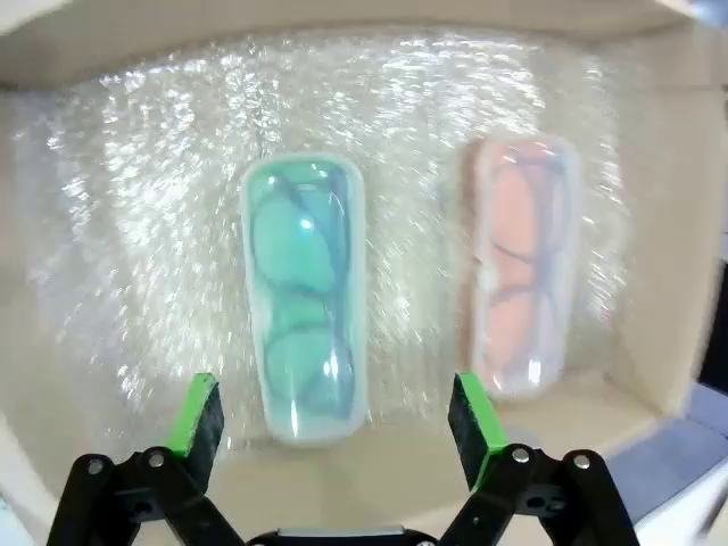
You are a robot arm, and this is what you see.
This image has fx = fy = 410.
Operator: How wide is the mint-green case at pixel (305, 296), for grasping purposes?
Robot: 6.3 cm
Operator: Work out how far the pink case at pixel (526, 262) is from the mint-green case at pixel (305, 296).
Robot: 12.2 cm
